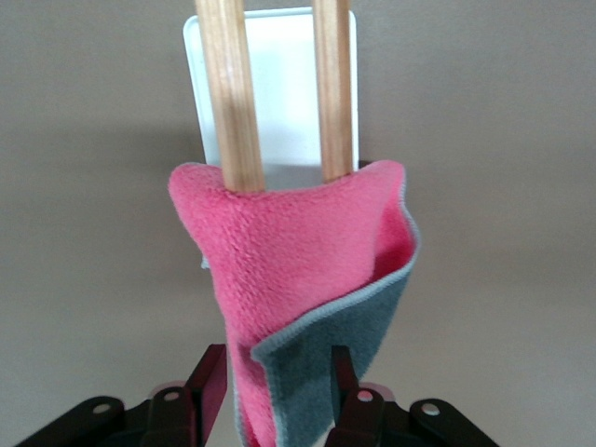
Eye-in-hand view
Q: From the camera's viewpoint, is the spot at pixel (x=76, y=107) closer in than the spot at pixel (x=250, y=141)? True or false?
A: False.
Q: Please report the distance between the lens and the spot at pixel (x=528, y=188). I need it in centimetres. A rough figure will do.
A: Approximately 28 centimetres.
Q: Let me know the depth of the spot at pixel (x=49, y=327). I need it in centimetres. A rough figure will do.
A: About 30 centimetres.
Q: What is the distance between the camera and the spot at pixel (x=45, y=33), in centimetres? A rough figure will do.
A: The spot at pixel (x=45, y=33) sits about 22 centimetres away.
